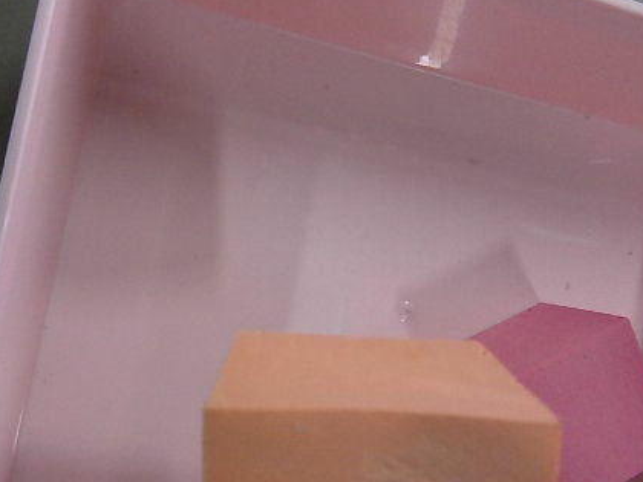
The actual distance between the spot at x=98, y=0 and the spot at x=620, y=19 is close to 7.3 inches.
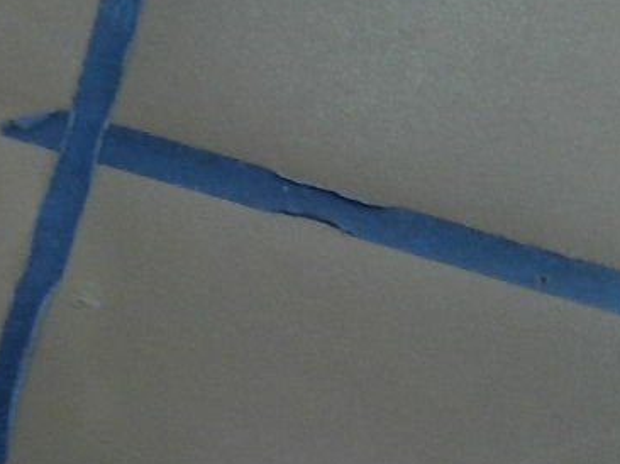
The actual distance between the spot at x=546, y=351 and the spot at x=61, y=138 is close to 4.9 inches.
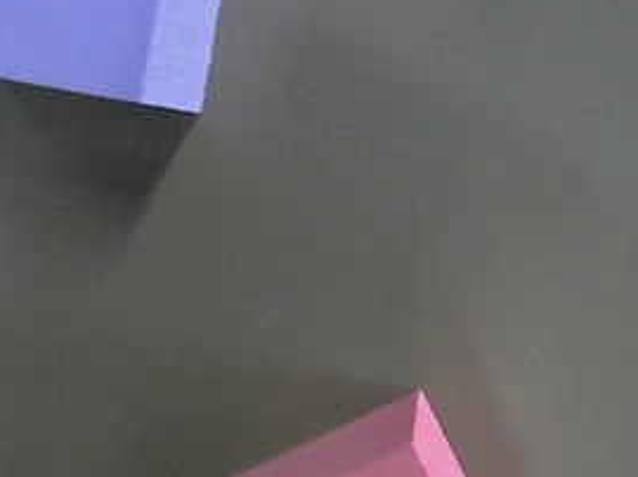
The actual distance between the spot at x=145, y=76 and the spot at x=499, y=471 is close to 5.8 inches.
